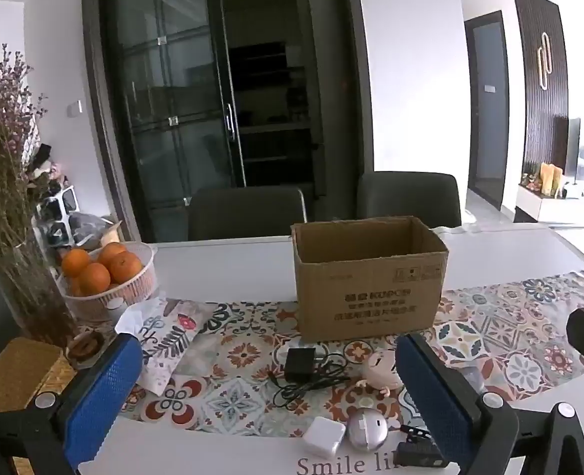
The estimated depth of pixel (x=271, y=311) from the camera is 22.6 inches.
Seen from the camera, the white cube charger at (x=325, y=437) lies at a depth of 12.0 inches.
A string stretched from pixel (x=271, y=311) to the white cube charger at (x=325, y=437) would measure 11.7 inches.
